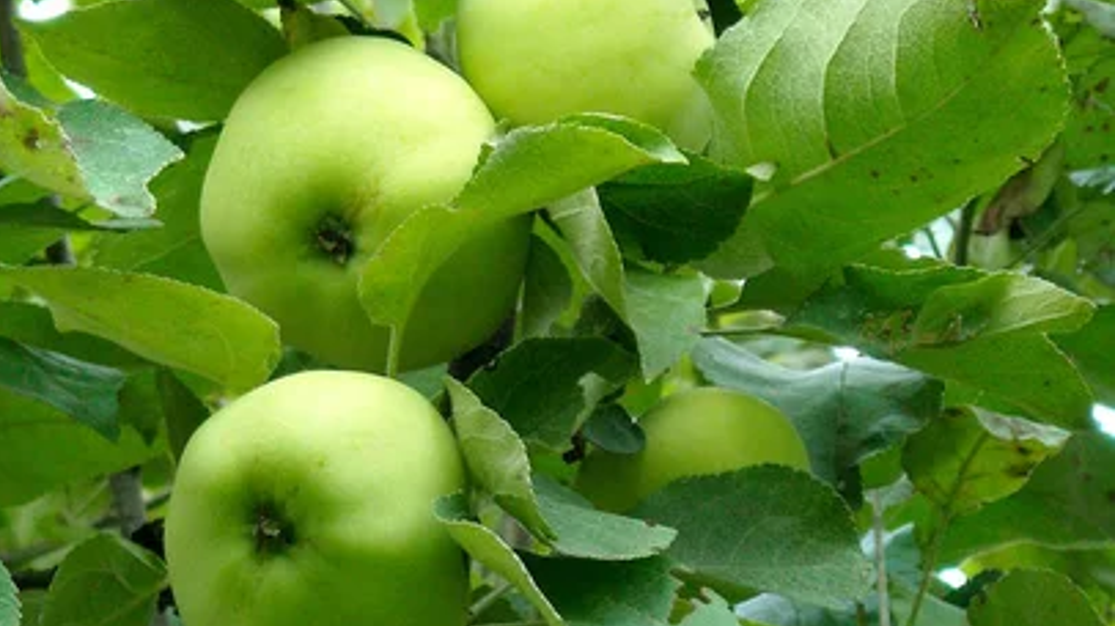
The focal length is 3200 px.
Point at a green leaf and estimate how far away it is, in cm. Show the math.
Position in the image: (877, 105)
Edges: (712, 155), (1055, 50)
Size in the image = √((1055 - 712)² + (155 - 50)²) = 359 px
Physical size ≈ 7.7 cm
Distance = focal length × physical size / size in the image = 3200 × 7.7 / 359 = 68.6 cm
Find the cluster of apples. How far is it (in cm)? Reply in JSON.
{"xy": [366, 451], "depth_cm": 61.9}
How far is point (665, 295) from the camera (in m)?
0.664
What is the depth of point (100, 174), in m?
0.622
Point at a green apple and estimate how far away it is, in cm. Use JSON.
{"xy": [319, 545], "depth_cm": 61.2}
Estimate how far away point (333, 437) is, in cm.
61.9
